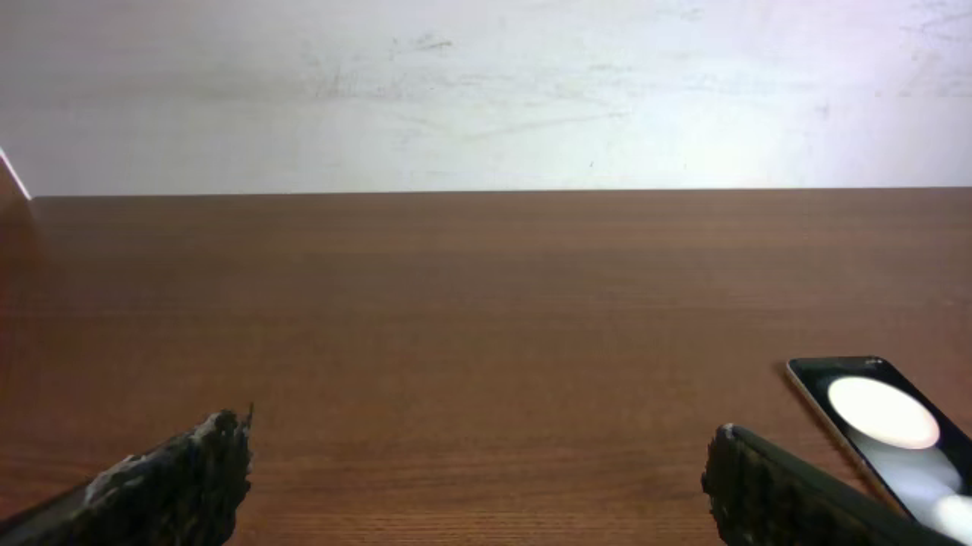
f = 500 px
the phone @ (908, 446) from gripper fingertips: 32cm
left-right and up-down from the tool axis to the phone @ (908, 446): right: 25cm, then down: 14cm
